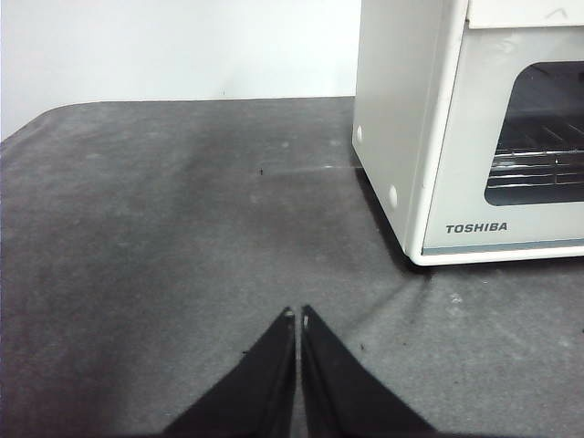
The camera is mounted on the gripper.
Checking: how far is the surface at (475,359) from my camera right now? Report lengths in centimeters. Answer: 25.2 cm.
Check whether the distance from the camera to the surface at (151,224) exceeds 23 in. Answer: No.
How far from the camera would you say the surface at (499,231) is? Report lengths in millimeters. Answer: 279 mm.
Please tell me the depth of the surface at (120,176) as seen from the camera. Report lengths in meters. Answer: 0.463 m.
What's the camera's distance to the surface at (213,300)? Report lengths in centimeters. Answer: 29.6 cm.
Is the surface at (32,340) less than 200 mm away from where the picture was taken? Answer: No.
